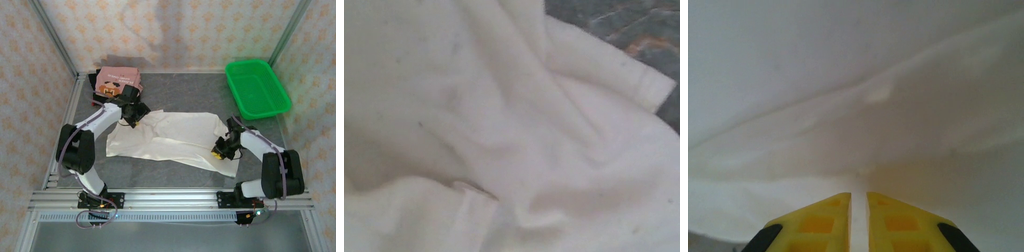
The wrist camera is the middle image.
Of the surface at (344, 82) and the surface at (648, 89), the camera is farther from the surface at (648, 89).
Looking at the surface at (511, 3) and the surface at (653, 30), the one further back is the surface at (653, 30).
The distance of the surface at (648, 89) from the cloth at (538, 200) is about 3.6 in.
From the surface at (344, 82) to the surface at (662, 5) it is 6.6 in.
